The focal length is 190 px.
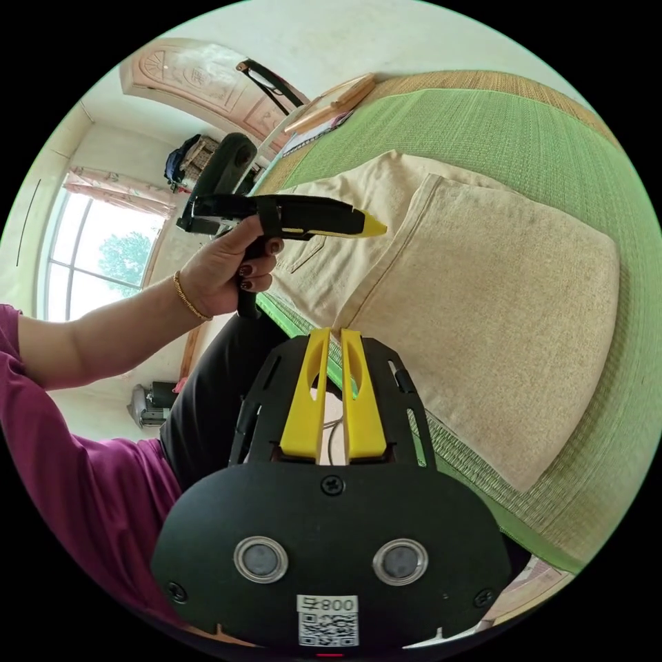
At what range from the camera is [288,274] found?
0.375m

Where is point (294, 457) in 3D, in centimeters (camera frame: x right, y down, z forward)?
(-1.4, 4.1, 5.9)

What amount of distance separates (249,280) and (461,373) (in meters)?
0.237

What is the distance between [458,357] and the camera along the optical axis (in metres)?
0.177

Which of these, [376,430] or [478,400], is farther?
[478,400]

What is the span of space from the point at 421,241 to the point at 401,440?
0.242 m

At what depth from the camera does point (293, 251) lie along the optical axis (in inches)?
15.16

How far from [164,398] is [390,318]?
4165 mm

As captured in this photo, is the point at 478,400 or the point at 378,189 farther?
the point at 378,189

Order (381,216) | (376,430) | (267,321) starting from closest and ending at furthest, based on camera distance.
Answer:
(376,430) → (381,216) → (267,321)

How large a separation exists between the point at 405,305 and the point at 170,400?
4.124 metres

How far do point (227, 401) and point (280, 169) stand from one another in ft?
3.034

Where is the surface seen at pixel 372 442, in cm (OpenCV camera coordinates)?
(1.4, 3.7, 6.3)

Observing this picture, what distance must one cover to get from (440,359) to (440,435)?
0.268 ft

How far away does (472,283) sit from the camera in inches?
6.95

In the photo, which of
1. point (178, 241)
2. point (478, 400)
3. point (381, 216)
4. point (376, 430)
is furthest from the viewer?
point (178, 241)

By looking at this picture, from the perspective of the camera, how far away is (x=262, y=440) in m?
0.061

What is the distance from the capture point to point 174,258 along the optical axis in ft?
7.773

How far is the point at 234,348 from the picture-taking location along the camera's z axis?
390 millimetres

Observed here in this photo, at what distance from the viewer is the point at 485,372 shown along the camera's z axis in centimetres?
15.6

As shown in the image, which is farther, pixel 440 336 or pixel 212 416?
pixel 212 416

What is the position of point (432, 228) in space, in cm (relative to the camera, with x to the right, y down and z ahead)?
(12.8, -14.2, 21.0)

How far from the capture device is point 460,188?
18.4 cm
